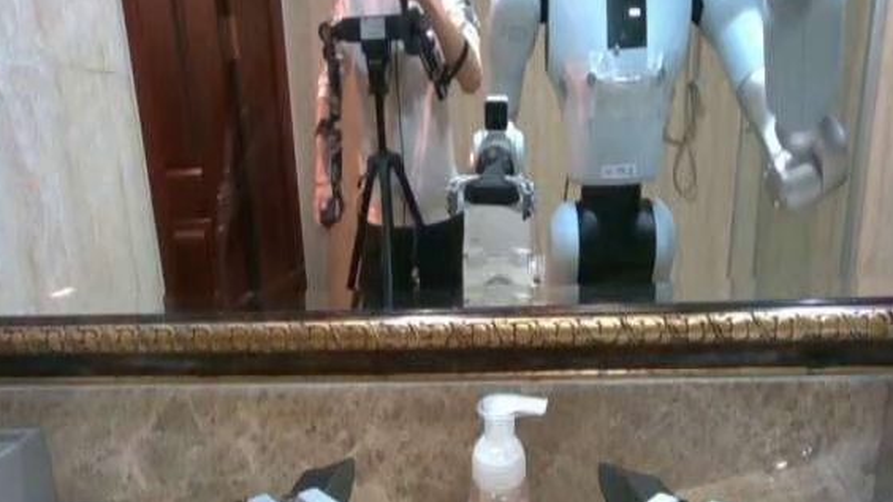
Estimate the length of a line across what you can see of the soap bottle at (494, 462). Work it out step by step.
Real span ≈ 4.1 cm
Edges: (472, 460), (525, 466)
Span in the image = sqrt((525 - 472)^2 + (466 - 460)^2) = 53 px
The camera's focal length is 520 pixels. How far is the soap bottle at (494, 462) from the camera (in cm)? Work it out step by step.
Distance = focal length * real span / span in the image = 520 * 4.1 / 53 = 40.2 cm
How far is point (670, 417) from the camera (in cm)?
48.5
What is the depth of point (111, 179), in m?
0.983
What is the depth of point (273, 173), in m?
1.764
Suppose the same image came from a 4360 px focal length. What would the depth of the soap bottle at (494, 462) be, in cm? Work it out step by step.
Distance = focal length * real span / span in the image = 4360 * 4.1 / 53 = 337.3 cm
